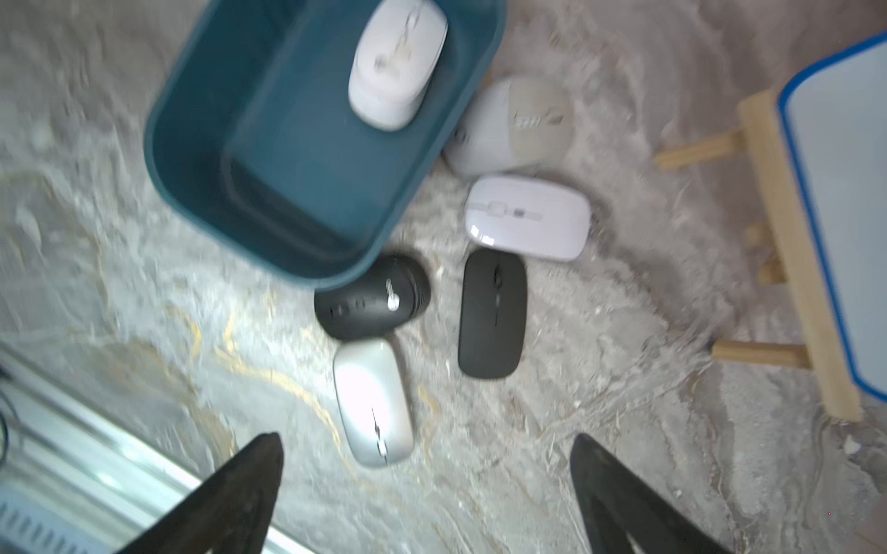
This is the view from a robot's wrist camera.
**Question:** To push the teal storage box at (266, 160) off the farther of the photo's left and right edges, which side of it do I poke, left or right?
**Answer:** left

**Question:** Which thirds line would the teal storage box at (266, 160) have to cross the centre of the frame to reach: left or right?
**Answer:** right

